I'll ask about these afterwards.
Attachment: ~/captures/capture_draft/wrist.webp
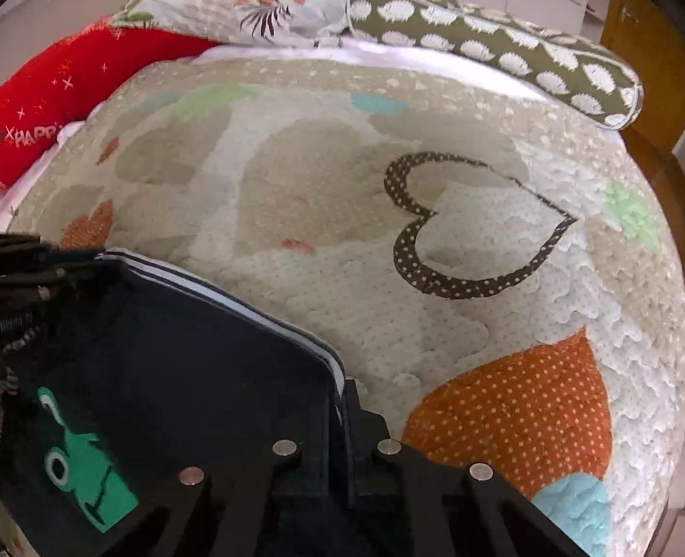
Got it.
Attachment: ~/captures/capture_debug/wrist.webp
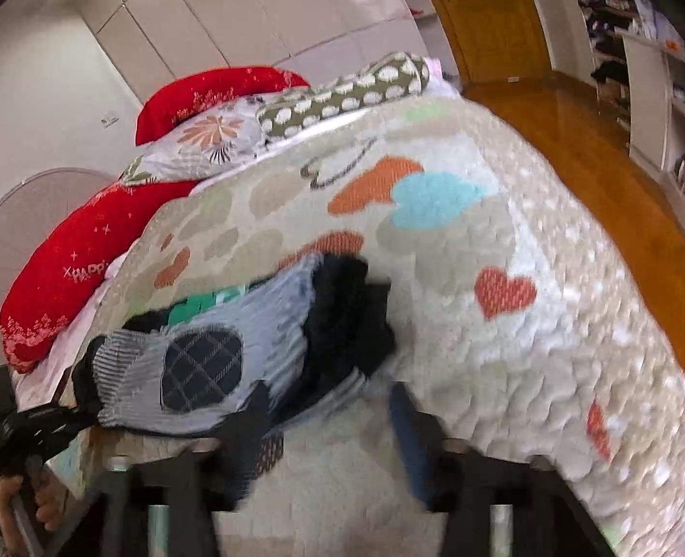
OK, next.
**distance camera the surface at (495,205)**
Roughly 23.0 centimetres.

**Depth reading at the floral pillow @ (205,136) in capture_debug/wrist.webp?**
Somewhere near 66.6 centimetres.

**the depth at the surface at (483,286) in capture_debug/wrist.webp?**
The camera is 18.9 centimetres from the surface at (483,286) in capture_debug/wrist.webp.

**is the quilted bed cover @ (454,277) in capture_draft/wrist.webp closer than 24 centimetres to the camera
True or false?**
True

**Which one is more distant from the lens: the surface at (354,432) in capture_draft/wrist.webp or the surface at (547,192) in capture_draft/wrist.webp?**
The surface at (547,192) in capture_draft/wrist.webp is the farther one.

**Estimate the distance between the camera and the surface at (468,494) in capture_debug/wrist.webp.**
It's 5.1 centimetres away.

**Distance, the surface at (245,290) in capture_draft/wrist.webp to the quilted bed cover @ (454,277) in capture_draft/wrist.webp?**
Looks like 10.6 centimetres.

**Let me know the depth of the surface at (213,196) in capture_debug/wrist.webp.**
About 54.9 centimetres from the camera.

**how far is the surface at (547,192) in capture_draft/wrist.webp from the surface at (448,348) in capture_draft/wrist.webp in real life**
About 13.6 centimetres.

